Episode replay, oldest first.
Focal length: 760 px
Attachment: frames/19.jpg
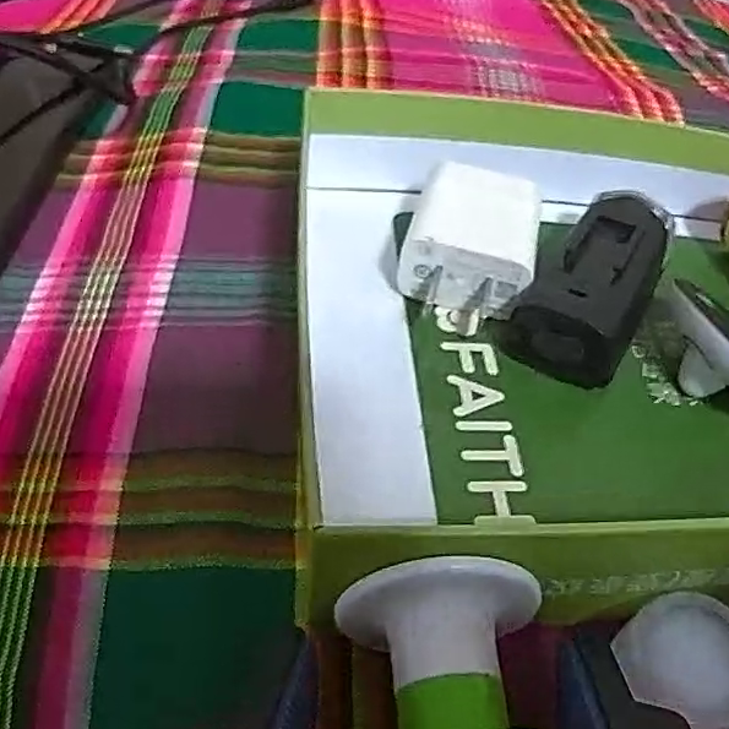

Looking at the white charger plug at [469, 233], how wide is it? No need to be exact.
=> 33 millimetres.
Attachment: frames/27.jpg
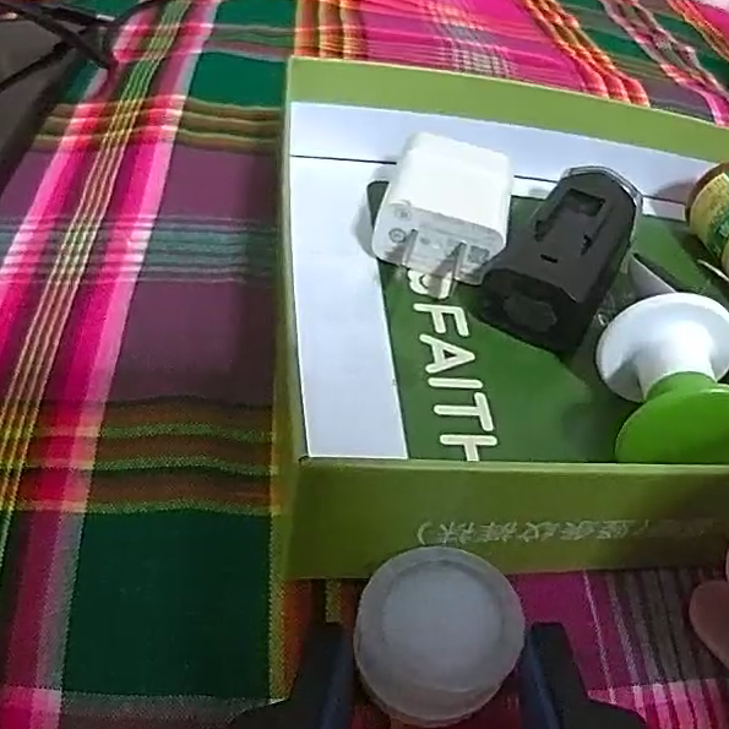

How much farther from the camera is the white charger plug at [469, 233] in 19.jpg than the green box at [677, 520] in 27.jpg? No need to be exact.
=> 44 millimetres.
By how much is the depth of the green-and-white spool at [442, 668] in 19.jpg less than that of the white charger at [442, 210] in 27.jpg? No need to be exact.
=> 72 millimetres.
